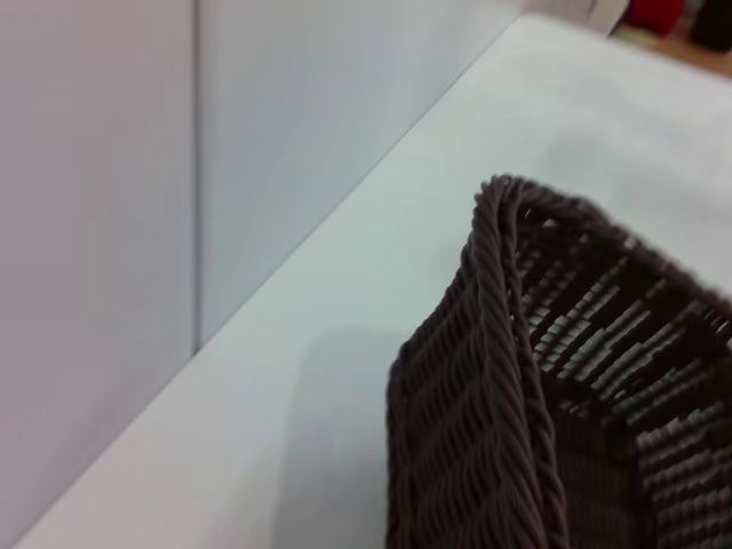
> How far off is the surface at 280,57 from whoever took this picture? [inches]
13.1 inches
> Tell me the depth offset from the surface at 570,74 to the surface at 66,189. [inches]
-18.6 inches
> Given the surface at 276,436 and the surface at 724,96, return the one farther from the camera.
the surface at 724,96
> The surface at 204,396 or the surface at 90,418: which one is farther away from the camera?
the surface at 204,396
